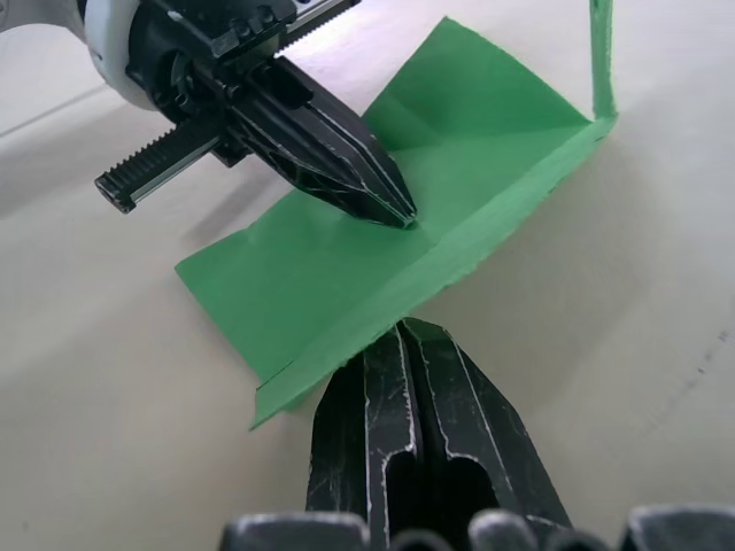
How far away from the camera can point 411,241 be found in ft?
0.46

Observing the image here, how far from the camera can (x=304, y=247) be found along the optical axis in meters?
0.15

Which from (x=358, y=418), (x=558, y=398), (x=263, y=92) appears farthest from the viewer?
(x=263, y=92)

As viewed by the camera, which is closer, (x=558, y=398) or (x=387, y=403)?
(x=387, y=403)

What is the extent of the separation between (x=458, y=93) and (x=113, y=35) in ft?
0.38

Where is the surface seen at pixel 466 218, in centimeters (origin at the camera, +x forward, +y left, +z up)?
(13.8, -3.0, 1.6)

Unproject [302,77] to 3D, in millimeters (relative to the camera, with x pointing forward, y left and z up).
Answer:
(147, 22, 64)

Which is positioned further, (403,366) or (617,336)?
(617,336)

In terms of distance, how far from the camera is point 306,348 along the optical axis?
0.386ft

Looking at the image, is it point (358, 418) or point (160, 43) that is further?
point (160, 43)

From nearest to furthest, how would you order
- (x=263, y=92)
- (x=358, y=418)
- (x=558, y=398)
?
(x=358, y=418) < (x=558, y=398) < (x=263, y=92)

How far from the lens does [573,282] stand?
11.6cm

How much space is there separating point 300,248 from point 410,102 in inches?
2.57

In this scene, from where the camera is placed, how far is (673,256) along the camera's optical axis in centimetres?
11.6

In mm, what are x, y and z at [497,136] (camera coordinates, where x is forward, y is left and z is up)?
(149, -43, 45)

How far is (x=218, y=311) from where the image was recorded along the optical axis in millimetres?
141

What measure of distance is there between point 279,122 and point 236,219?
4.3cm

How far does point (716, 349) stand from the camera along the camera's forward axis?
0.333ft

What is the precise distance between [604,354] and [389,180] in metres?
0.08

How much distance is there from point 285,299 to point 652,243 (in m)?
0.10

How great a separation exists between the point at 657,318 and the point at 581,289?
0.02m

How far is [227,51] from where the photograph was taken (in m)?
0.13

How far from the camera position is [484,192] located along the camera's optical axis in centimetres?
14.0
